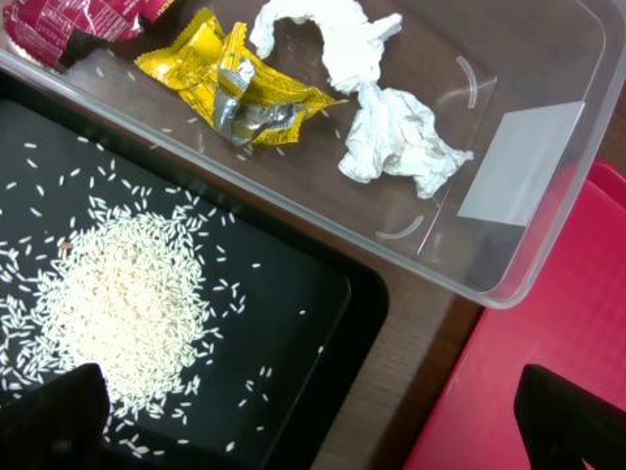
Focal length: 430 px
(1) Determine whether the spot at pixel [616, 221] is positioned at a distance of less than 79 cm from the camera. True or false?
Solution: true
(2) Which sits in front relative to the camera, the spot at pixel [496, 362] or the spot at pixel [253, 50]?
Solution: the spot at pixel [253, 50]
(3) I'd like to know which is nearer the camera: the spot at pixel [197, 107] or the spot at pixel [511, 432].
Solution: the spot at pixel [197, 107]
